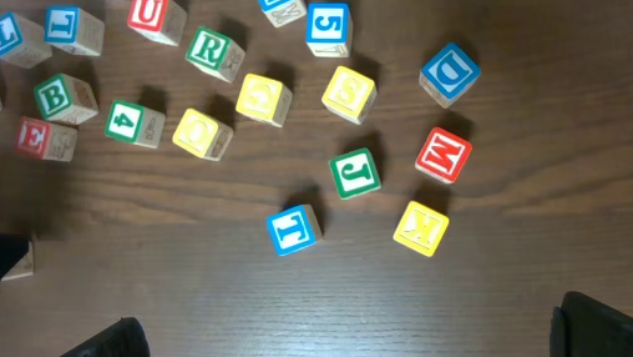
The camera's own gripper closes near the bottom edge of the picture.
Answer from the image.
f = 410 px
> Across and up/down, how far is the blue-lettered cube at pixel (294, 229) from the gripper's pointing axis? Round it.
1in left and 3in down
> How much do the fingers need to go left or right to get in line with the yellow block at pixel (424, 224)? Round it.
2in right
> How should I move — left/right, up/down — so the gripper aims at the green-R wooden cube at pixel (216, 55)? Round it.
4in left and 1in up
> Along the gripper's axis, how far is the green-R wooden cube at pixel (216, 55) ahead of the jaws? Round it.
10in
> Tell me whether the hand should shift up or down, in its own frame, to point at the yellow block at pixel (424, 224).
down
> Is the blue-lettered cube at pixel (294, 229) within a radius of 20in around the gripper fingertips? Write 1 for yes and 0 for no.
1
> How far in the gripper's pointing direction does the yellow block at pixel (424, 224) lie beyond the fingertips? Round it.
7in
